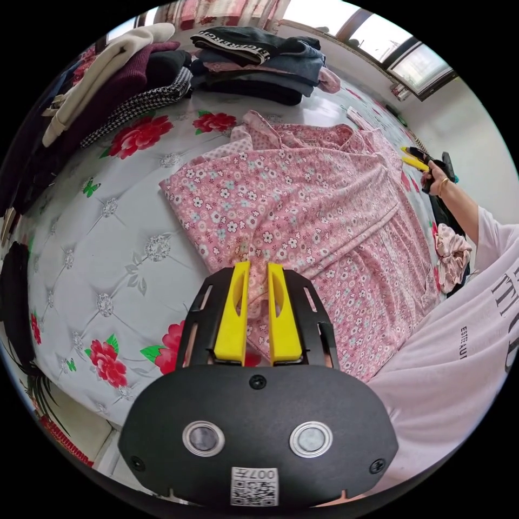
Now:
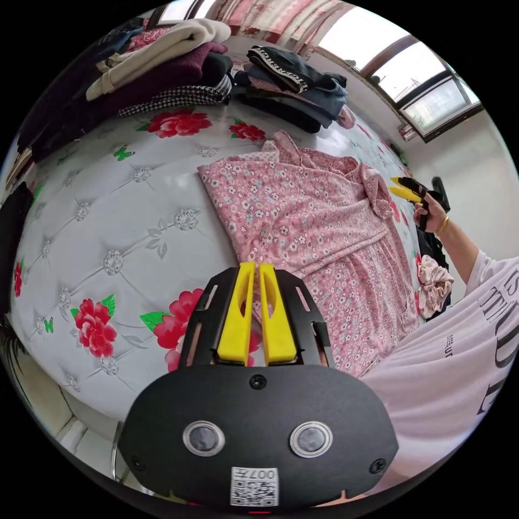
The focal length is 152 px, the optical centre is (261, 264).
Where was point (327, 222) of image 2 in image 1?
[324, 212]
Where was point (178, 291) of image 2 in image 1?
[167, 325]
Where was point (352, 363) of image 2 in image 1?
[365, 364]
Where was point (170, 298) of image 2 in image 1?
[161, 332]
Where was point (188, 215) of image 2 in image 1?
[159, 243]
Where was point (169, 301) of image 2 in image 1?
[161, 335]
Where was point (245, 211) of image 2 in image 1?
[216, 225]
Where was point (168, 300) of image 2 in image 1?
[160, 334]
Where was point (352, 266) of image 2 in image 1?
[360, 260]
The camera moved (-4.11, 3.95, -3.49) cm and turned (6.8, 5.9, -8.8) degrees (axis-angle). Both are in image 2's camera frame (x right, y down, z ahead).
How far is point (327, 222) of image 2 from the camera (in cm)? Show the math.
Match in image 1: (324, 212)
Lens distortion: too large to triangulate
Depth ≈ 25.9 cm
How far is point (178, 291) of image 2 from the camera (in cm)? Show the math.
Match in image 1: (167, 325)
Lens distortion: too large to triangulate
Depth ≈ 17.2 cm
